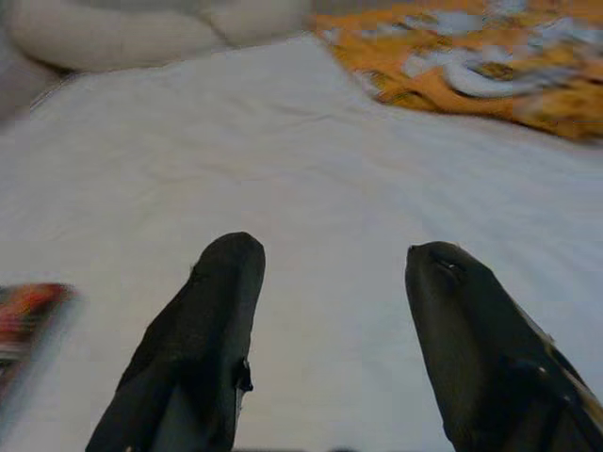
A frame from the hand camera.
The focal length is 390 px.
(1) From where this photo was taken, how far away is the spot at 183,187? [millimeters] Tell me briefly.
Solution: The range from the camera to the spot at 183,187 is 522 millimeters.
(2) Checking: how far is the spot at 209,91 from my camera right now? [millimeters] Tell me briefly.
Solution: Relative to the camera, the spot at 209,91 sits at a depth of 823 millimeters.
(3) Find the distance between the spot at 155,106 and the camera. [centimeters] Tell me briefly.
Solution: Relative to the camera, the spot at 155,106 sits at a depth of 80.0 centimeters.
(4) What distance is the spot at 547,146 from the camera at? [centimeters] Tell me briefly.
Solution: Relative to the camera, the spot at 547,146 sits at a depth of 48.3 centimeters.
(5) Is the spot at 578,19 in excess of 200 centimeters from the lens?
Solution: no
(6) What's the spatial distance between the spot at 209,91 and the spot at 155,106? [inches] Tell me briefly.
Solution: The straight-line distance between the spot at 209,91 and the spot at 155,106 is 4.6 inches.
